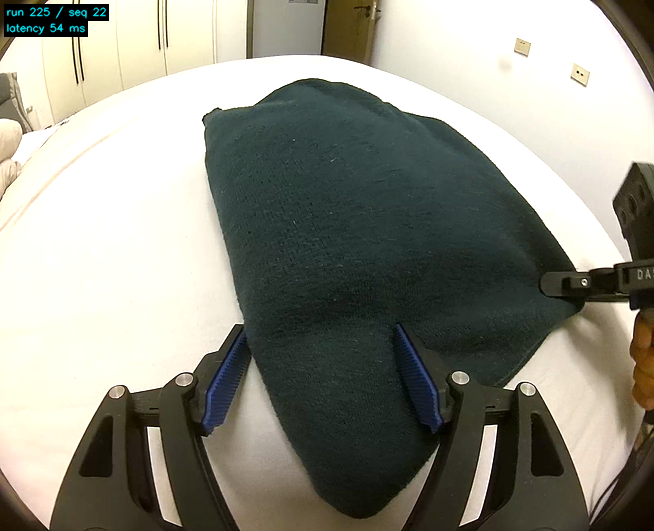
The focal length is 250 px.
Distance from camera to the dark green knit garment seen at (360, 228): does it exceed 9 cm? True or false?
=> true
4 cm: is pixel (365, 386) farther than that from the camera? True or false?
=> true
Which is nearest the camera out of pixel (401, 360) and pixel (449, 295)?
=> Pixel (401, 360).
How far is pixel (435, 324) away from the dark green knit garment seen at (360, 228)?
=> I'd say 5.7 cm.
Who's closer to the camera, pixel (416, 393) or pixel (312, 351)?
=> Pixel (416, 393) is in front.
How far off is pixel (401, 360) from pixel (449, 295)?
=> Somewhere around 4.4 cm.
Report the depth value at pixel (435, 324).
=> It's roughly 10.7 cm from the lens.
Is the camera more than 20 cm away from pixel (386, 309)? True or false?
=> false
